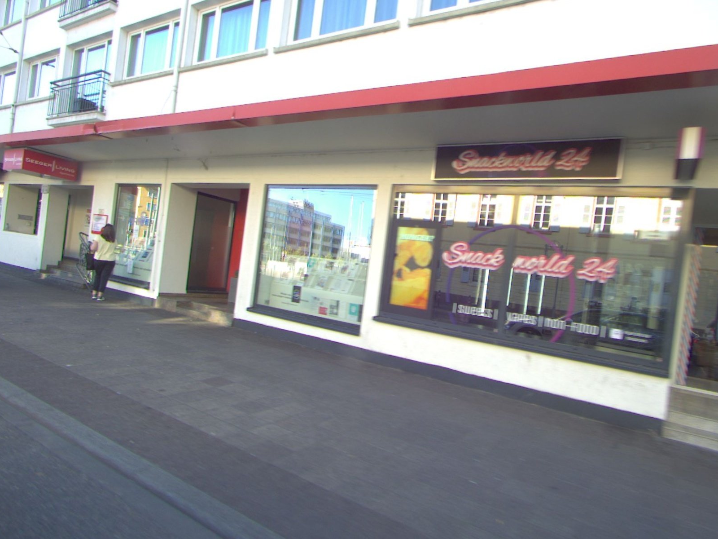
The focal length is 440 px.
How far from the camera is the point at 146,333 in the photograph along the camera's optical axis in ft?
24.8

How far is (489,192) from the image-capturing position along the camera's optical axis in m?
6.16

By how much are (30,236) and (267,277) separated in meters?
9.86

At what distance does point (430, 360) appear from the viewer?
6503 millimetres

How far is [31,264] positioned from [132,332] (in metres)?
9.24

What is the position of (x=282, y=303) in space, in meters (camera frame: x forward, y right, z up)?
(8.93, -1.52, -0.67)

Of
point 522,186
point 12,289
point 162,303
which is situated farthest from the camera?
point 12,289

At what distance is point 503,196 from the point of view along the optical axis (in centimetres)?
618

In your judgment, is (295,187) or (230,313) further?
(230,313)

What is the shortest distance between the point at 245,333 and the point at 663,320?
22.4 ft

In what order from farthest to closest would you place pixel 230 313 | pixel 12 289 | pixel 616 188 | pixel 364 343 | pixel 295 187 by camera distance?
1. pixel 12 289
2. pixel 230 313
3. pixel 295 187
4. pixel 364 343
5. pixel 616 188

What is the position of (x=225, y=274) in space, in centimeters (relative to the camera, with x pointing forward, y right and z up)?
(1215, -356, -13)

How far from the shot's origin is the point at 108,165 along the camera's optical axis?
12.0 metres

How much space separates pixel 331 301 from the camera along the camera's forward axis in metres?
8.20

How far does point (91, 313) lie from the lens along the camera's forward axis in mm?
8931

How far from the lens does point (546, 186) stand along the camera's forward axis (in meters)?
5.78

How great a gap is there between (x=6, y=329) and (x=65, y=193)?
891 cm

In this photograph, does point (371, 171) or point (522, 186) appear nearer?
point (522, 186)

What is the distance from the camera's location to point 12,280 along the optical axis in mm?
12662

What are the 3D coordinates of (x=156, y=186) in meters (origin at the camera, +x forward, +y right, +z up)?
(10.93, -4.79, 1.89)

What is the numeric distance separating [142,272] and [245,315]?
396 cm

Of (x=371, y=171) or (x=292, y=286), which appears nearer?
(x=371, y=171)

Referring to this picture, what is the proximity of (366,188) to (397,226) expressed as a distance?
908mm
